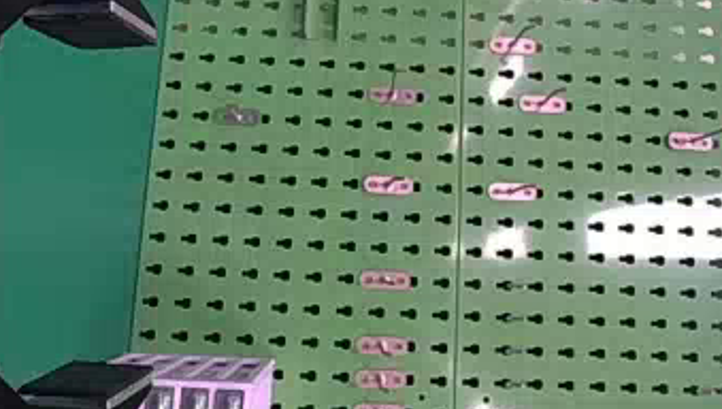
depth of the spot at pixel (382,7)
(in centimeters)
approx. 77.2 cm
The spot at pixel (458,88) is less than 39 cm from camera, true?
no
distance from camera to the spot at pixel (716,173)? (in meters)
approx. 0.752 m
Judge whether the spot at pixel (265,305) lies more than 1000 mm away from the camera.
no
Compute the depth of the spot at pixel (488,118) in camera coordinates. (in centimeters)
approx. 75.1 cm
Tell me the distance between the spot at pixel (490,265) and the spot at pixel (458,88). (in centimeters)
approx. 29.3 cm
